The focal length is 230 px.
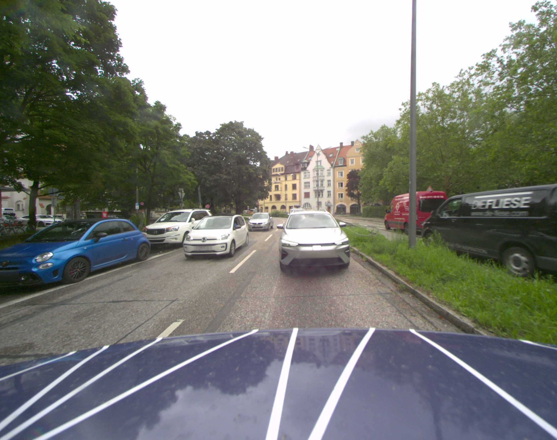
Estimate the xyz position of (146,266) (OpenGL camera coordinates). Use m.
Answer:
(-4.24, -1.50, -7.78)

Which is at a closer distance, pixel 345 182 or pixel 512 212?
pixel 512 212

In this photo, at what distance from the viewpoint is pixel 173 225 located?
36.6ft

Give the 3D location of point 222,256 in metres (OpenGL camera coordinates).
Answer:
(-1.75, -1.18, -7.52)

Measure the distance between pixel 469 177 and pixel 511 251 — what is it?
1000 inches

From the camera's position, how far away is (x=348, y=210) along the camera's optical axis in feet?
233

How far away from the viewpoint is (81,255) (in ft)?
19.2

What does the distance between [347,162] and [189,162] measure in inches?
2090

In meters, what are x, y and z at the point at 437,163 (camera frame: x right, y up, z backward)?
(18.73, 6.57, -25.00)

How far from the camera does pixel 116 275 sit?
686 cm

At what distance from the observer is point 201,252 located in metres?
7.47

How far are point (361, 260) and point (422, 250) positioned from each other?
5.61ft

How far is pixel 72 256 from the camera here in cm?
569

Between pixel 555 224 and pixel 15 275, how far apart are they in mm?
10295

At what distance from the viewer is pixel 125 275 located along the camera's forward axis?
22.3ft

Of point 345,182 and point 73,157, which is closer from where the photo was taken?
point 73,157

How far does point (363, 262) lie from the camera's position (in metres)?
6.43

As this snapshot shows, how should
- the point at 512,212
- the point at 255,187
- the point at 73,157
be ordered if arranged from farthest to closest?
1. the point at 255,187
2. the point at 73,157
3. the point at 512,212

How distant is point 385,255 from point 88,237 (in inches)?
310

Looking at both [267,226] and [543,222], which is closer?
[543,222]

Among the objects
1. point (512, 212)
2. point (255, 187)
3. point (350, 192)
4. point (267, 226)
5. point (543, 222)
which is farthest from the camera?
point (350, 192)

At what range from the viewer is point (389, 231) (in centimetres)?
1631

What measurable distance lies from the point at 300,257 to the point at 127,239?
5.72 metres
